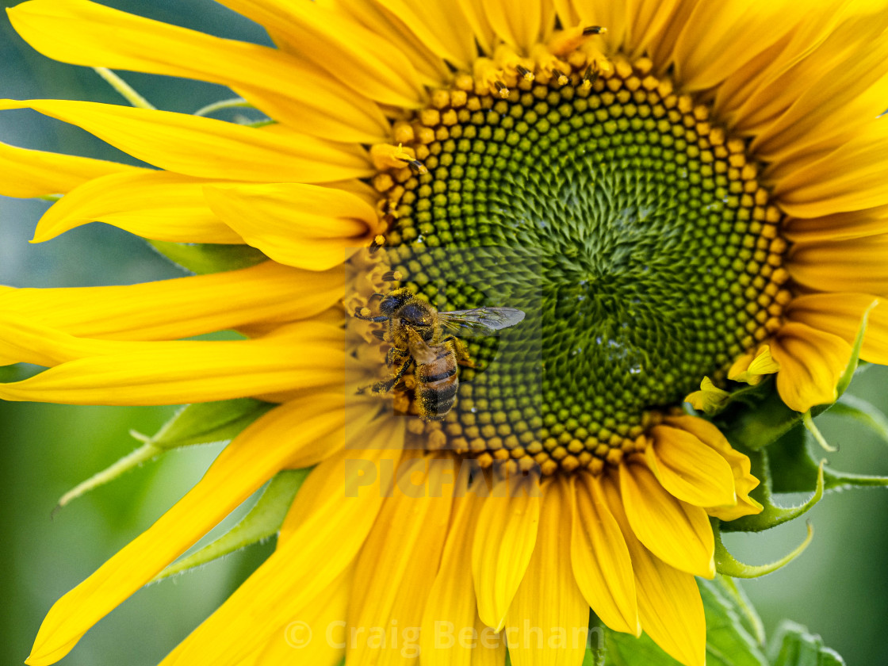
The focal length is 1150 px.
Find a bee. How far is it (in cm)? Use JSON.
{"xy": [430, 345], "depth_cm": 11.8}
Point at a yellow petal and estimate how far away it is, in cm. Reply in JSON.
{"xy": [139, 208], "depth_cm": 11.1}
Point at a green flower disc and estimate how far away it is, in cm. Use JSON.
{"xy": [584, 257], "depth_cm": 12.0}
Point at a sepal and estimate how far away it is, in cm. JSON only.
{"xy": [178, 437], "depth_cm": 11.4}
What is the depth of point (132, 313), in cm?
11.2
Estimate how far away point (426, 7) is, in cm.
11.7
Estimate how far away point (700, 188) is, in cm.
12.4
